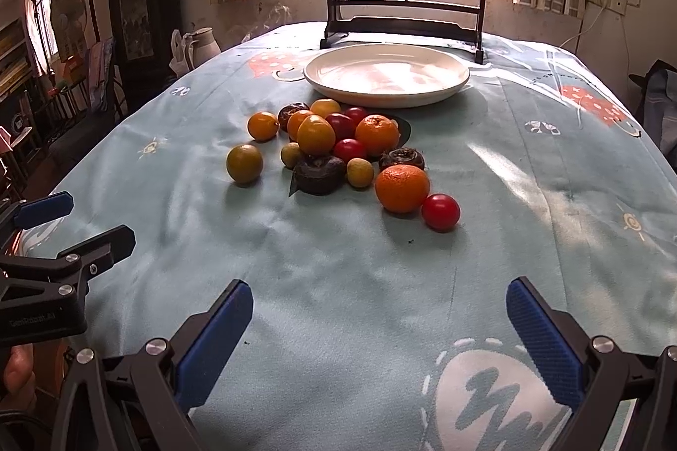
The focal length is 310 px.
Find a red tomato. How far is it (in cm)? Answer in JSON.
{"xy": [350, 113], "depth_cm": 34.3}
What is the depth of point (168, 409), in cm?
4.0
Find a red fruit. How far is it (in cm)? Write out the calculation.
Position in the image: (441, 213)
Edge pixels: (426, 198), (454, 225)
Size in pixels = √((454 − 426)² + (225 − 198)²) = 39 px
Real size ≈ 3.1 cm
Distance = focal length × real size / size in pixels = 310 × 3.1 / 39 = 24.6 cm
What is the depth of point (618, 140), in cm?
34.3
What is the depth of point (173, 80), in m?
1.18
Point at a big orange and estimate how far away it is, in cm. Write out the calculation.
Position in the image: (400, 187)
Edge pixels: (375, 189), (429, 189)
Size in pixels = 429 − 375 = 54 px
Real size ≈ 4.4 cm
Distance = focal length × real size / size in pixels = 310 × 4.4 / 54 = 25.3 cm
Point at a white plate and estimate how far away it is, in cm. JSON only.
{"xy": [375, 75], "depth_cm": 47.4}
